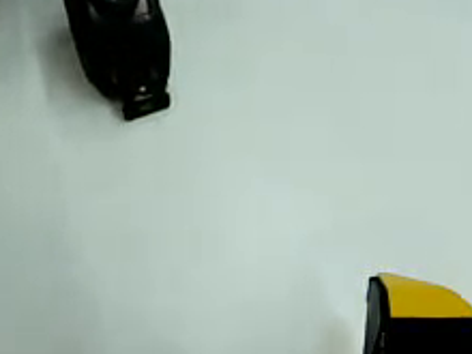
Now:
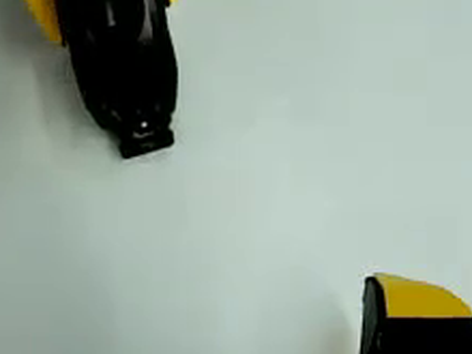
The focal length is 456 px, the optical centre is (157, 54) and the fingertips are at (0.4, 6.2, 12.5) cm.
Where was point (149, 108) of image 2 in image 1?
[147, 75]
